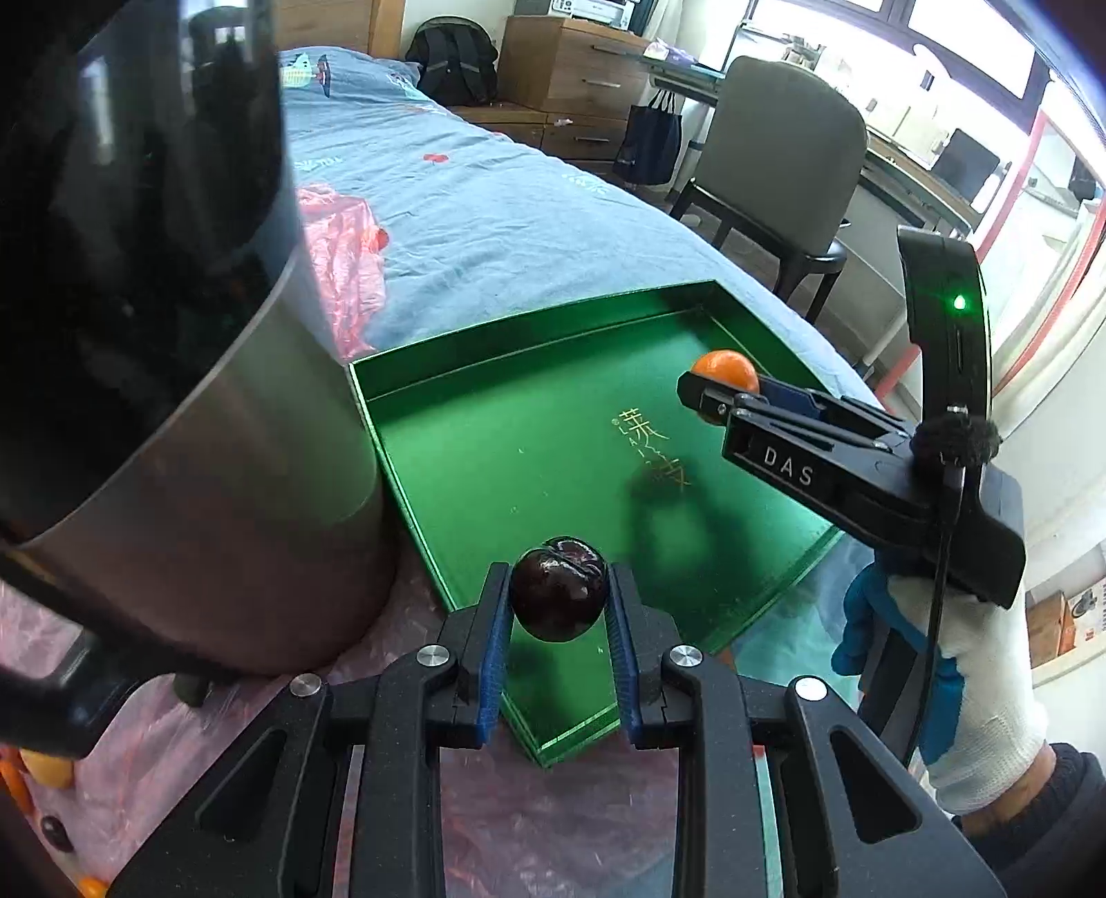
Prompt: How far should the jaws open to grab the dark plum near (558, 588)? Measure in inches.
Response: 1.0 inches

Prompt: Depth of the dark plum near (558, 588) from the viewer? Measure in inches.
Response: 3.9 inches

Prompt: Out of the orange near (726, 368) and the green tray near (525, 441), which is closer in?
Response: the orange

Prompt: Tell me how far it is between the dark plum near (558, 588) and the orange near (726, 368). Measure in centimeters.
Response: 15.3 centimeters

